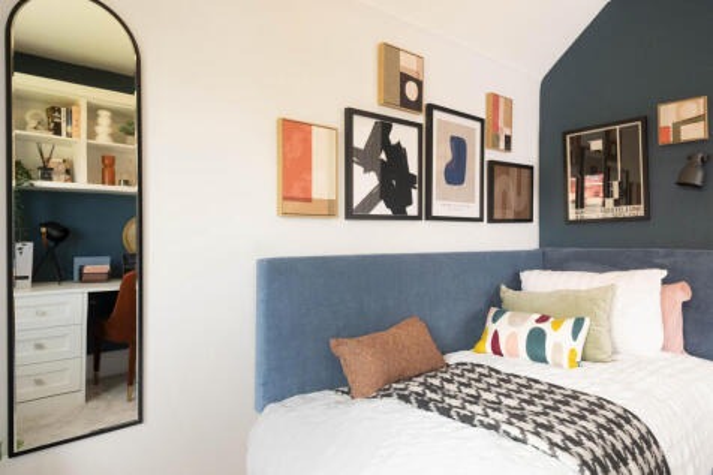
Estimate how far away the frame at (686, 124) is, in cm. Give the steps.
Endpoints: (657, 120), (708, 121)
Physical size ≈ 26.7 cm
Size in pixels = √((708 − 657)² + (121 − 120)²) = 51 px
Focal length ≈ 400 px
Distance = focal length × physical size ÷ size in pixels = 400 × 26.7 ÷ 51 = 209.4 cm
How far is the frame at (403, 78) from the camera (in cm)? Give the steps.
Endpoints: (400, 48), (399, 110)
Physical size ≈ 30.3 cm
Size in pixels = √((400 − 399)² + (110 − 48)²) = 62 px
Distance = focal length × physical size ÷ size in pixels = 400 × 30.3 ÷ 62 = 195.5 cm
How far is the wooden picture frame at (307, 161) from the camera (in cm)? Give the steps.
Endpoints: (307, 122), (307, 216)
Physical size ≈ 38.5 cm
Size in pixels = 216 − 122 = 94 px
Distance = focal length × physical size ÷ size in pixels = 400 × 38.5 ÷ 94 = 163.8 cm
